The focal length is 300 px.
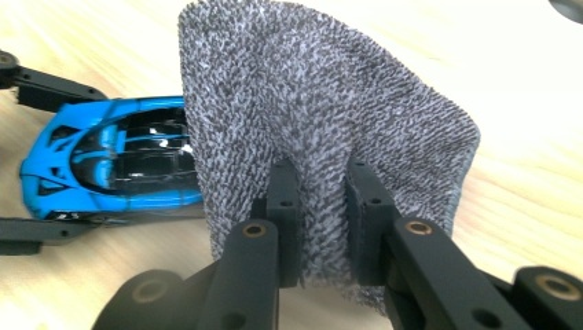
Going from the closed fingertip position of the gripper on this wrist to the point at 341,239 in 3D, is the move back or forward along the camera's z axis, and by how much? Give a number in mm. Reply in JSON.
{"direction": "back", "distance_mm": 28}

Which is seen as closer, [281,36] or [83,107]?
[281,36]

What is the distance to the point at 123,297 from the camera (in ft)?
0.17

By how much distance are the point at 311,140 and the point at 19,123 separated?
19.6 cm

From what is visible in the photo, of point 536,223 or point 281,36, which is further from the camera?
point 536,223

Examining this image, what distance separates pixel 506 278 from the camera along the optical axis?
0.15 meters

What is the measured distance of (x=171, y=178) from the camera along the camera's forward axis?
0.458 ft

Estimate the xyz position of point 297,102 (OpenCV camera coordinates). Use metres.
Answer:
(0.002, -0.018, 0.086)

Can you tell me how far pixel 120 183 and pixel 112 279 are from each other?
0.05 meters

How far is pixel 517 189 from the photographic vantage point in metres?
0.17

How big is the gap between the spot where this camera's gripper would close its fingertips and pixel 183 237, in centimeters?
8.4

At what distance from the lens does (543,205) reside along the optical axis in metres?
0.16

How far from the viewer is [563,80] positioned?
191mm

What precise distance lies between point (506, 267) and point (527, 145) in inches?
2.93

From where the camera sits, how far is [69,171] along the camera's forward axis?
145 millimetres

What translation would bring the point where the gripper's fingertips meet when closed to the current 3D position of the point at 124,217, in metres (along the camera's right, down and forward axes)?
(-0.090, 0.020, 0.033)

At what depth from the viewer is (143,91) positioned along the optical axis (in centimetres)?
18.8

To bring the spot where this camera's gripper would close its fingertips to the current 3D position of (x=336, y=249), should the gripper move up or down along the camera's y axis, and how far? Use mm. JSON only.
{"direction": "down", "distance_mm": 18}

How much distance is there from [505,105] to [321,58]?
157 mm

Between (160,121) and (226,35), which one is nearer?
(226,35)

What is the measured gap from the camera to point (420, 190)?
0.10 metres

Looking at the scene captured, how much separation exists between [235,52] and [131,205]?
0.298ft

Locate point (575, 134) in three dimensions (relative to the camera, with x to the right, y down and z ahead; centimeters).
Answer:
(17.0, -1.8, 17.7)

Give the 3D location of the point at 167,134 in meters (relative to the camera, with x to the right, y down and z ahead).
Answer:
(-0.060, -0.015, 0.145)

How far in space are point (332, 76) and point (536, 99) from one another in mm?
174
